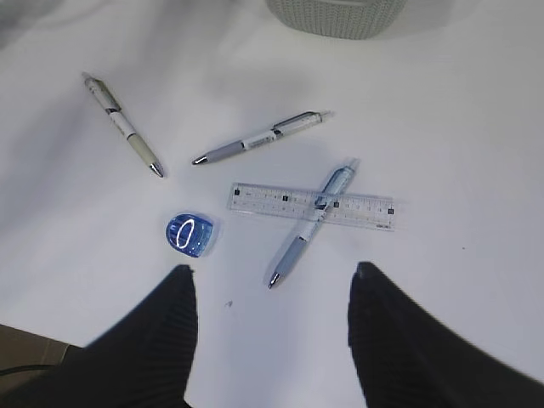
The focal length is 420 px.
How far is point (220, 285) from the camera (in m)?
0.398
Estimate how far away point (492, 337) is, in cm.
36.8
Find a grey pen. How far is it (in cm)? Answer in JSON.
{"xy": [95, 85], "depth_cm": 44.5}
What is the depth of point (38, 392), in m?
0.063
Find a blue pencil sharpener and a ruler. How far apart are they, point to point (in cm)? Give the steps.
Blue pencil sharpener: pixel (188, 229), depth ≈ 39.2 cm
Ruler: pixel (352, 210), depth ≈ 39.3 cm
Difference in the image plane ≈ 15.5 cm
Depth difference = 39.3 - 39.2 = 0.1 cm
Total distance = sqrt(difference in the image plane^2 + depth difference^2) = sqrt(15.5^2 + 0.1^2) = 15.5 cm
